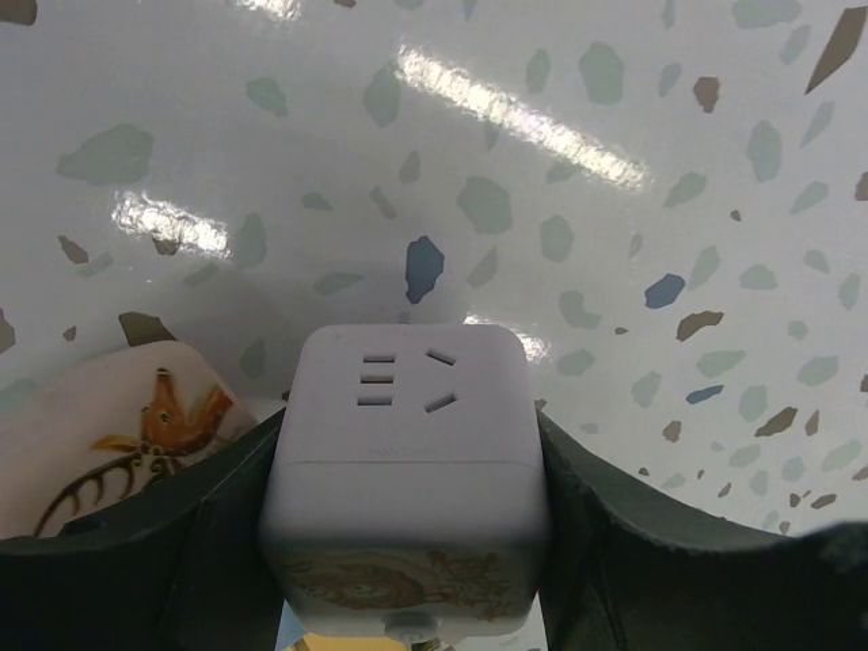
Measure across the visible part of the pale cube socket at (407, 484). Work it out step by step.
Actual size ≈ 5.3 cm
Endpoints: (269, 484), (544, 484)
Apparent size = 544 - 269 = 275 px
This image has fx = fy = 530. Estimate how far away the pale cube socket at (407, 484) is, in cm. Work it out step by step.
Distance from the camera = focal length * actual size / apparent size = 530 * 5.3 / 275 = 10.2 cm
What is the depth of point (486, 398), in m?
0.11
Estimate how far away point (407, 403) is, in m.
0.11
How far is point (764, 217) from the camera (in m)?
0.18
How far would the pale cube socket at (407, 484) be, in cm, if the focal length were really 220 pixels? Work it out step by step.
Distance from the camera = focal length * actual size / apparent size = 220 * 5.3 / 275 = 4.2 cm
